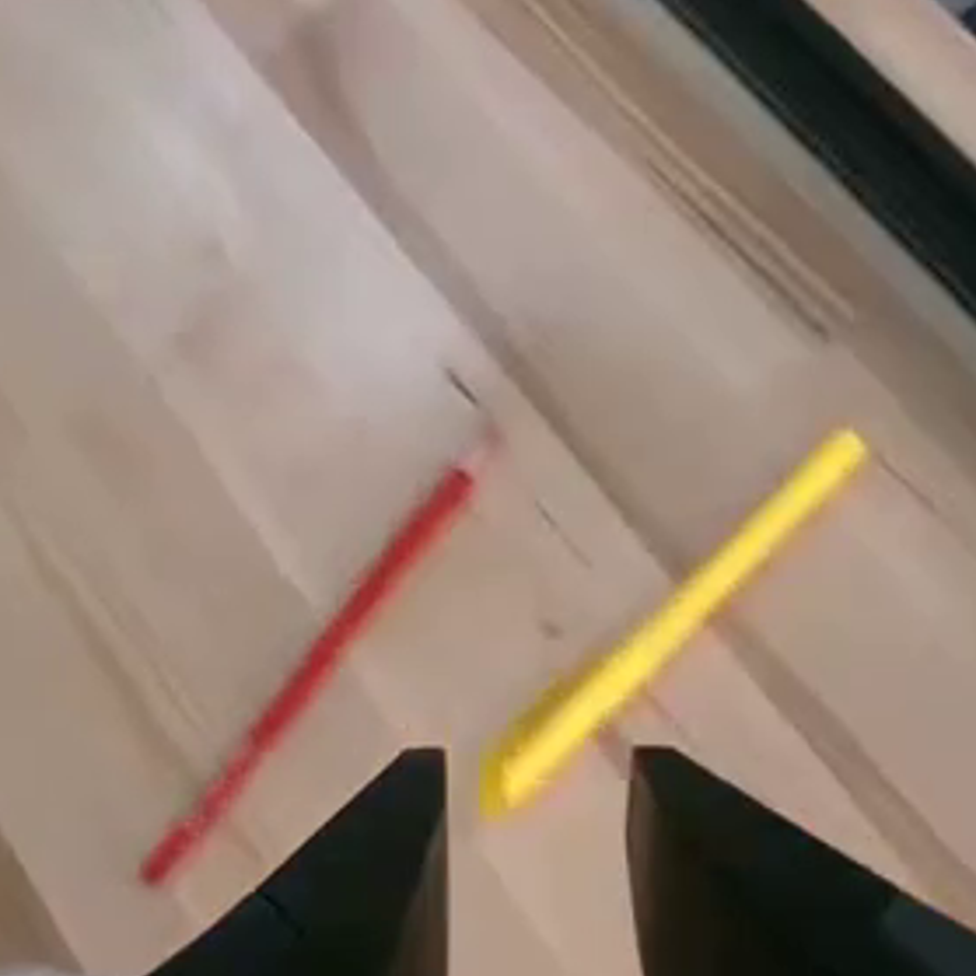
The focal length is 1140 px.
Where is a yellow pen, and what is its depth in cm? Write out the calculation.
Pixel: (543, 739)
Edges: (483, 802), (851, 433)
Apparent size = sqrt((851 - 483)^2 + (802 - 433)^2) = 521 px
True size: about 13.8 cm
Distance from the camera = focal length * true size / apparent size = 1140 * 13.8 / 521 = 30.2 cm
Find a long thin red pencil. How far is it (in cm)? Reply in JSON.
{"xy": [435, 512], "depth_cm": 32.3}
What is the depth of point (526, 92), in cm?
32.2
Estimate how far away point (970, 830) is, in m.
0.272
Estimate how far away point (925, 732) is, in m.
0.277
